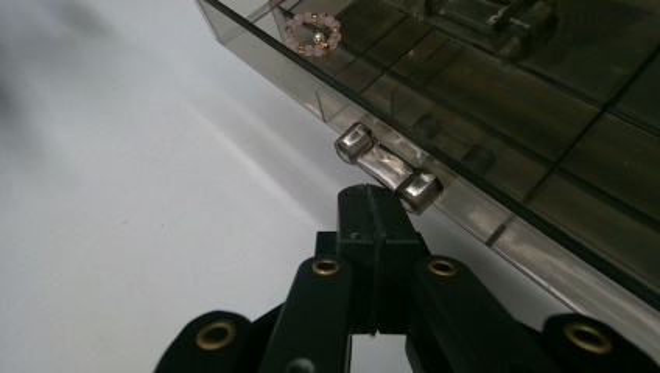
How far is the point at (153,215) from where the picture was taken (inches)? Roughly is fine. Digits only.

7

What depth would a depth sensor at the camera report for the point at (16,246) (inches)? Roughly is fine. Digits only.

7

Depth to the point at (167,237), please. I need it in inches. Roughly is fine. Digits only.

7

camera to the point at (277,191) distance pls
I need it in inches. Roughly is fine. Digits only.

7

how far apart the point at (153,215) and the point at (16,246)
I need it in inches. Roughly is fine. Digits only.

3

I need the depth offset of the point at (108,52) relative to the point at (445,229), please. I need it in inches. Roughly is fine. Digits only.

4

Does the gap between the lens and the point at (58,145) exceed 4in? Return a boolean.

true

